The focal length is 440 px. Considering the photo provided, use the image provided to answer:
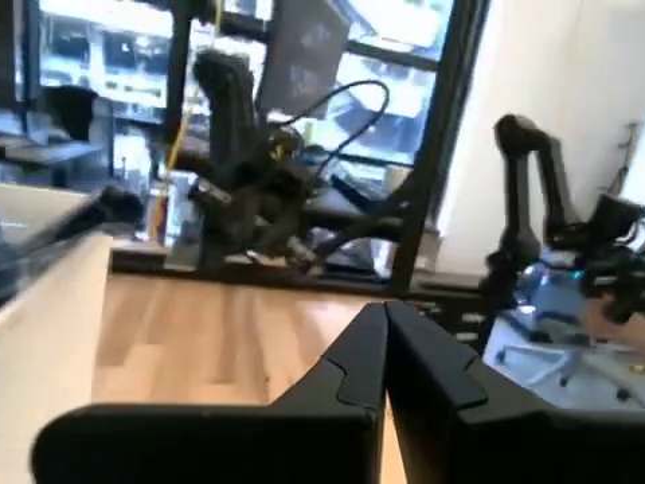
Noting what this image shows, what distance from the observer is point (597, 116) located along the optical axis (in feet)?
9.366

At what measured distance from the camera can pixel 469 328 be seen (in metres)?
0.903

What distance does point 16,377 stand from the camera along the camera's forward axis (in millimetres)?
193

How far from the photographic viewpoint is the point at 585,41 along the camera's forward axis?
108.10 inches

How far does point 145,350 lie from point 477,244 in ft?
11.044

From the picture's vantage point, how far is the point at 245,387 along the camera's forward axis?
20.35 inches

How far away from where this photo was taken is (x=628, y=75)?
2.797 m

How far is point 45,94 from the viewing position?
276.4 centimetres

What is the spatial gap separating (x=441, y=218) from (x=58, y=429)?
142.29 inches

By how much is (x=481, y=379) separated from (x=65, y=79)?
361.6 cm

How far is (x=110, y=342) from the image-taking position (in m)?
0.558

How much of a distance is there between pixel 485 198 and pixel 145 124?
104.81 inches

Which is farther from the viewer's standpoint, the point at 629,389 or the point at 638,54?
the point at 638,54

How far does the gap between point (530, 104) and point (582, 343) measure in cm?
158.5

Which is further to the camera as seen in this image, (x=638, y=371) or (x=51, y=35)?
(x=51, y=35)

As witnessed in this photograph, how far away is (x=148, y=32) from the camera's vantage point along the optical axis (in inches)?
120.30

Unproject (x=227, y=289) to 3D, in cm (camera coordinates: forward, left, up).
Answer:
(77.6, 16.8, -8.5)

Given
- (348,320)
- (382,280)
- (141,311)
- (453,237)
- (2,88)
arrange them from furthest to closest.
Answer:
(453,237)
(2,88)
(382,280)
(348,320)
(141,311)

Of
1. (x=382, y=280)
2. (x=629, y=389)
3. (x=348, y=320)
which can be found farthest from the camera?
(x=629, y=389)

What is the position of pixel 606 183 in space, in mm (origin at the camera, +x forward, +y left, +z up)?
(2946, -1965, 404)

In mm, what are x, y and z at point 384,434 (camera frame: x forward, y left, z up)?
(478, -69, -214)

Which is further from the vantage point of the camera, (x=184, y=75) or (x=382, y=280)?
(x=184, y=75)

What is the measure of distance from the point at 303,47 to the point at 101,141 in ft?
7.274
